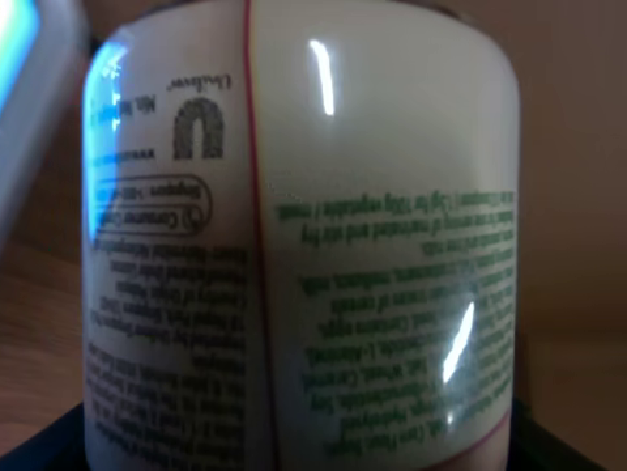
The spot at (481, 160) lies at roughly 56 millimeters from the camera.
The distance from the camera to the spot at (436, 314) is 54 millimeters.
The straight-line distance between the spot at (516, 435) and the spot at (17, 253) is 185 millimeters.
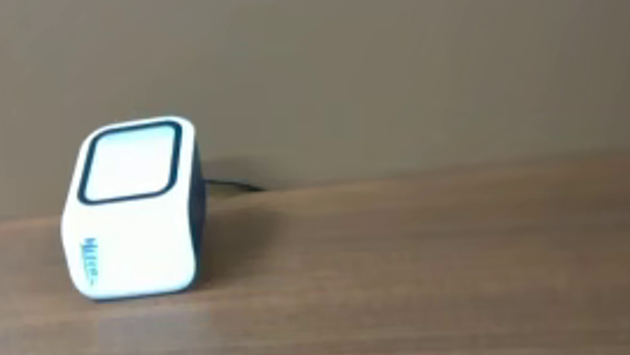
The spot at (474, 68) lies at roughly 589 millimeters from the camera.
The distance from the camera to the spot at (187, 43) is 590 millimeters.
The straight-line distance between the spot at (257, 267) and the spot at (313, 330) is 93 millimeters.
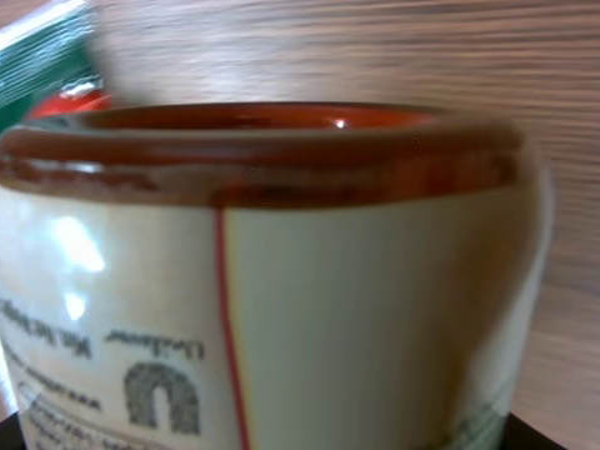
The spot at (373, 36) lies at roughly 103 millimeters from the camera.
The distance from the camera to the spot at (546, 153) is 97 millimeters.
The straight-line distance between the spot at (524, 84) and the spot at (546, 141) is 14 millimeters.
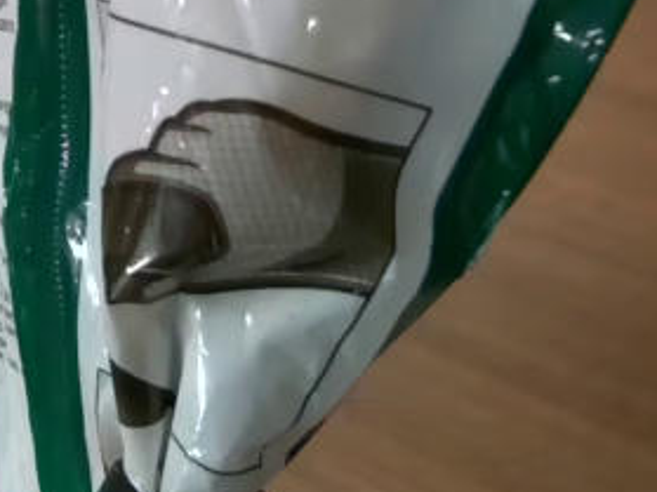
The spot at (639, 67) lies at roughly 355 millimeters from the camera.
The distance from the camera to the spot at (578, 71) is 78 millimeters.
The straight-line distance between the spot at (302, 488) and the spot at (545, 474) is 113 millimeters.
